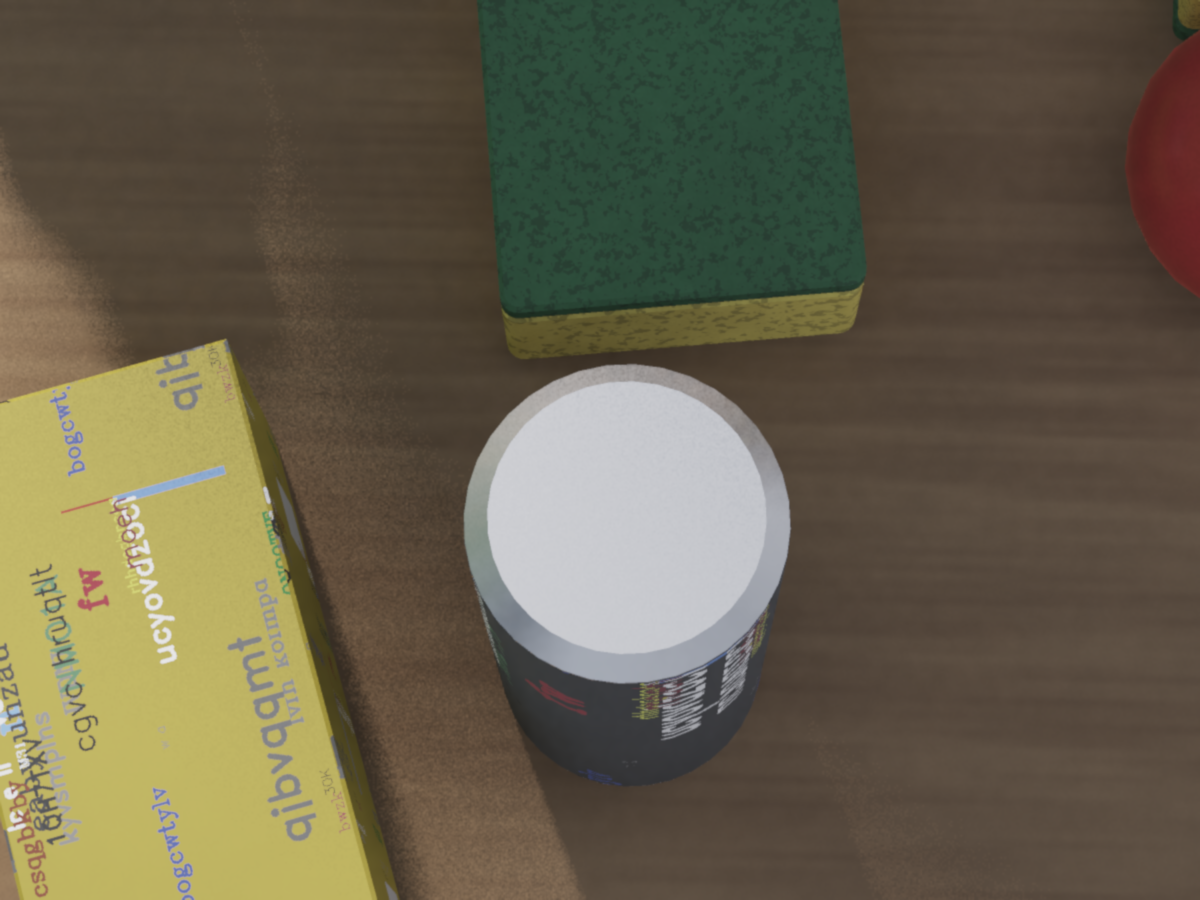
Give the depth of point (691, 366) relative to the camera.
62.1 centimetres
Determine whether the can at (628, 568) is positioned at a distance of less than 30 centimetres from the camera.
No
Let me know the depth of point (685, 445).
47.8 centimetres
Let me know the depth of point (1155, 149).
58.5 centimetres
The can at (628, 568) and point (685, 445): distance?
2.2 centimetres
How far off is point (549, 393) from whoever took this picture?
48.3 centimetres
Tell me if point (321, 490) is nearer to the camera than 30 centimetres.
No
